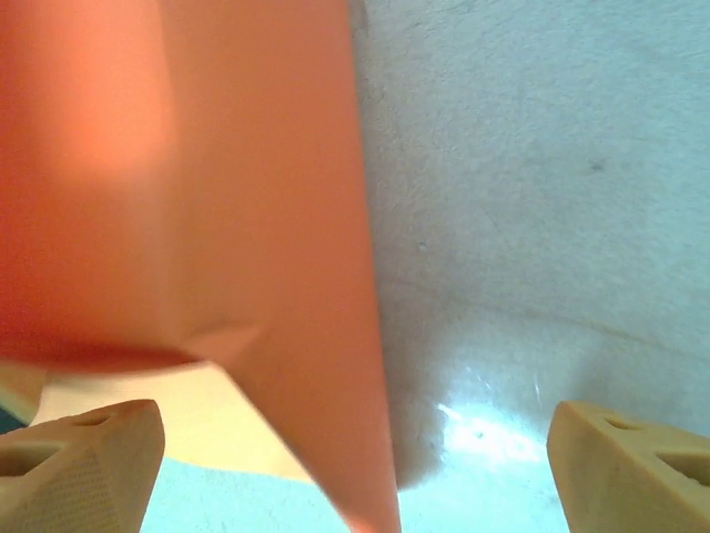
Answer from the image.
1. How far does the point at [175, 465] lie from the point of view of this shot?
15.7 centimetres, roughly.
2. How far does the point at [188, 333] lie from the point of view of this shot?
12.8 centimetres, roughly.
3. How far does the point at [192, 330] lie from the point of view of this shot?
12.7 centimetres, roughly.
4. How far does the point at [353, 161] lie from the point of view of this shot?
11.2 centimetres, roughly.
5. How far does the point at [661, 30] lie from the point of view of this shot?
8.5 centimetres, roughly.
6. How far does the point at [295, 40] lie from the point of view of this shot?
10.5 centimetres, roughly.
